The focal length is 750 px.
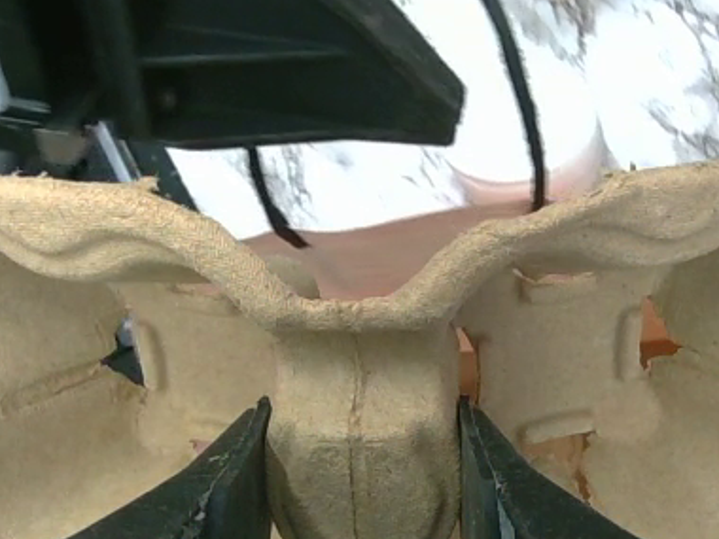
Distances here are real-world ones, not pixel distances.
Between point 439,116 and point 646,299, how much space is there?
0.07 m

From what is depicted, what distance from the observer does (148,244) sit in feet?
0.41

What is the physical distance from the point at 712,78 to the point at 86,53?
397 mm

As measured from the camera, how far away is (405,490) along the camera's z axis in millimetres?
123

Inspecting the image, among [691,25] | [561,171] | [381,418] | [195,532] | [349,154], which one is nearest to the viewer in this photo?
[195,532]

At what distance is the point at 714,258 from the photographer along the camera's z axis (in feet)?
0.49

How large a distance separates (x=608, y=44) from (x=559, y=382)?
0.38 m

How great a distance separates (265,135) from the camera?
0.20 meters

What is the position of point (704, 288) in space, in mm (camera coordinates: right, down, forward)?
(73, 4, 153)

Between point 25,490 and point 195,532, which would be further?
point 25,490

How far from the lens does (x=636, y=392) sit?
0.546ft

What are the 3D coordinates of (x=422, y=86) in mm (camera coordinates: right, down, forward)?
(16, -45, 186)

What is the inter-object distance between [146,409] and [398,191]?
354 millimetres

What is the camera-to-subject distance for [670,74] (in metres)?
0.46

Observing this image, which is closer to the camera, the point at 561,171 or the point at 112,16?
the point at 112,16

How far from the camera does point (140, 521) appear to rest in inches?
3.46

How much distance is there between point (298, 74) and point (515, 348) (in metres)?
0.09

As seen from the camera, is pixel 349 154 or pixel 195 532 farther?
pixel 349 154

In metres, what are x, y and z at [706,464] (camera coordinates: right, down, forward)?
(0.075, 0.042, 0.154)

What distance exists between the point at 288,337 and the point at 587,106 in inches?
13.75

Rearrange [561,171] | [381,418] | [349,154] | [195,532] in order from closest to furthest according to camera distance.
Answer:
[195,532]
[381,418]
[561,171]
[349,154]

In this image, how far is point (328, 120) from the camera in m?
0.20

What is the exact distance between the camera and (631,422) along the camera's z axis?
16.7cm
